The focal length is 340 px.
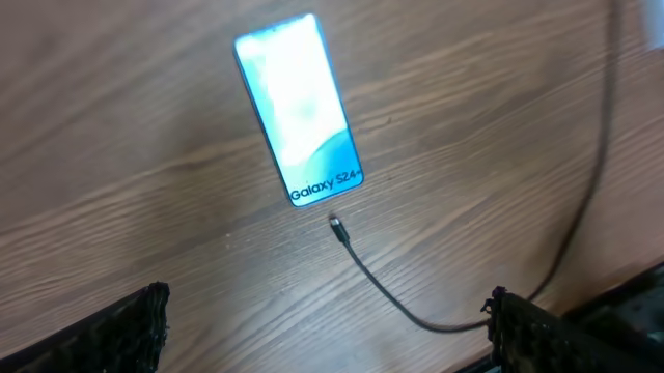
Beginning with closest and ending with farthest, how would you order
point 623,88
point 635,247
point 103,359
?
point 103,359 < point 623,88 < point 635,247

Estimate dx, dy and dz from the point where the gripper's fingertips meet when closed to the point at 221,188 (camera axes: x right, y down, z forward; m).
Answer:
(-0.099, -0.033, 0.209)

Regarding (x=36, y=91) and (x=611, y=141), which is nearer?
(x=36, y=91)

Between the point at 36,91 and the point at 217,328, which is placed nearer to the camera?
the point at 36,91

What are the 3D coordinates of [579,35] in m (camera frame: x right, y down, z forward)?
(0.254, -0.156, 0.344)

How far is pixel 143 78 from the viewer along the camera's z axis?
0.270 metres

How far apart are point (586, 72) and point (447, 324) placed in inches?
12.58

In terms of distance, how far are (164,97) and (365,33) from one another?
0.593 ft

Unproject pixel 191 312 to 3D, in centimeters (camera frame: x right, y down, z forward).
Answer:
(-13.8, 12.2, 32.7)

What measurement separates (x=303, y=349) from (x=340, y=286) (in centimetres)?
8.3

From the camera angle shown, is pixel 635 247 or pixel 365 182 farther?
pixel 635 247

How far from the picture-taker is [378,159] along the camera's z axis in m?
0.329

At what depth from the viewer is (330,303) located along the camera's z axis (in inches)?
14.05

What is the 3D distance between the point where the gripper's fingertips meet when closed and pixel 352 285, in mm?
272

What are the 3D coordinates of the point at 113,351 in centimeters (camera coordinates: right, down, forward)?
(-4.8, 3.6, 7.4)

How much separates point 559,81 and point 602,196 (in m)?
0.158

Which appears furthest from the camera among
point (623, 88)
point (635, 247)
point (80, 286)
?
point (635, 247)

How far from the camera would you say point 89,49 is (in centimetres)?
25.7

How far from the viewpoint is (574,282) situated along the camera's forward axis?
0.426 metres

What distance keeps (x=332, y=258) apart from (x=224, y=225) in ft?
0.366

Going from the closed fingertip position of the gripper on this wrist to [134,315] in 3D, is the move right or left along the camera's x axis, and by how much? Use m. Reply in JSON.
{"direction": "left", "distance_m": 0.046}

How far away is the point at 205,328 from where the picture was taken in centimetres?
33.4

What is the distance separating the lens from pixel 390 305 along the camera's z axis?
37.4 centimetres

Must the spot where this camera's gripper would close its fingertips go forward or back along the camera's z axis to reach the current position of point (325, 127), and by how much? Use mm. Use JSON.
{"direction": "forward", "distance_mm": 209}

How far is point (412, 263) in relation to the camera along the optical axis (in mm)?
367

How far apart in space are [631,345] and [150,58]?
1.821 feet

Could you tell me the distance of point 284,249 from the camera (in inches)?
13.05
